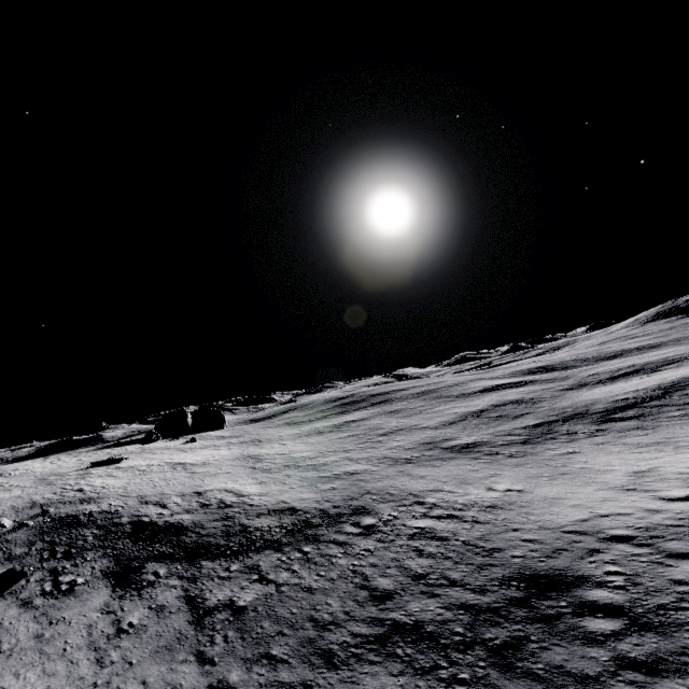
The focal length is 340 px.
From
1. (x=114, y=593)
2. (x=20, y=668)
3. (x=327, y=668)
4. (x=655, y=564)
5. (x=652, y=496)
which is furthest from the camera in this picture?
(x=114, y=593)

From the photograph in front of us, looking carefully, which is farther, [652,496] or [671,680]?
[652,496]

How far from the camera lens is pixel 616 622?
35.2 ft

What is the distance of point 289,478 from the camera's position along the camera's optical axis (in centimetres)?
3388

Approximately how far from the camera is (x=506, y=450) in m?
30.5

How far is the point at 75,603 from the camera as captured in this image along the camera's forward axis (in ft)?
58.8

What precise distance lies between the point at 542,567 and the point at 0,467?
7125cm

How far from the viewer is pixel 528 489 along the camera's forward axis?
21547mm

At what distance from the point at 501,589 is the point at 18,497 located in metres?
40.3

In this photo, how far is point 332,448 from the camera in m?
45.7

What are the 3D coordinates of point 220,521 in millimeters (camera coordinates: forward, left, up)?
(25453, 9187, -13084)

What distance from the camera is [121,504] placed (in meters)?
29.5

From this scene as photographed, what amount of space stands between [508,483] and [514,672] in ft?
47.0

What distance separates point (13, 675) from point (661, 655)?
901 inches

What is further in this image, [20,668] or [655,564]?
[20,668]

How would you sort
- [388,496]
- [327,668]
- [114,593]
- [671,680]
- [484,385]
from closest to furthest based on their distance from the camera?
[671,680]
[327,668]
[114,593]
[388,496]
[484,385]

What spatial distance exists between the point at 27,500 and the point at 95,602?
2004cm

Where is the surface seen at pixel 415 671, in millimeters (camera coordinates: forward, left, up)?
(10953, -2242, -10388)

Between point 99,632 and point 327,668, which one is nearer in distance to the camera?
point 327,668

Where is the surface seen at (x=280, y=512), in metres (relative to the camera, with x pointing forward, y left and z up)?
(25.77, 4.79, -12.60)

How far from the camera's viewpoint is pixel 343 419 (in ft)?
254

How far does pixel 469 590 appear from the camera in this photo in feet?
45.3

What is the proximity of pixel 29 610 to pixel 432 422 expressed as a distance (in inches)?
1681
